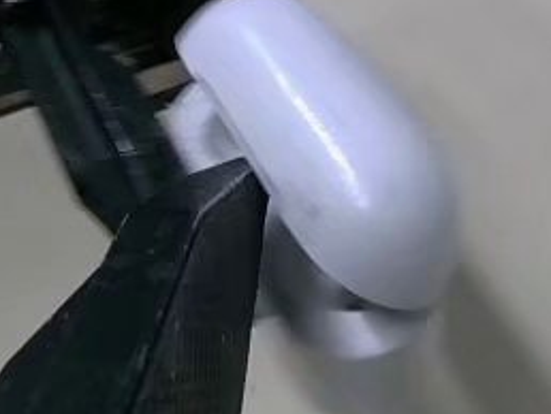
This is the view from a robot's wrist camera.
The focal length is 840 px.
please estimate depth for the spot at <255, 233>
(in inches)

About 3.7 inches.

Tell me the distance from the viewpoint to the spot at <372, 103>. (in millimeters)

Somewhere near 94 millimeters.

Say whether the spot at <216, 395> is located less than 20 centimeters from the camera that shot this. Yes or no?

Yes

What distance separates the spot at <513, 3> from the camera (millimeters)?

I'd estimate 320 millimeters.

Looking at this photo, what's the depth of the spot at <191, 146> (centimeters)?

The camera is 12.3 centimeters from the spot at <191, 146>.

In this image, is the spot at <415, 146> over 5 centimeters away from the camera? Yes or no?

Yes

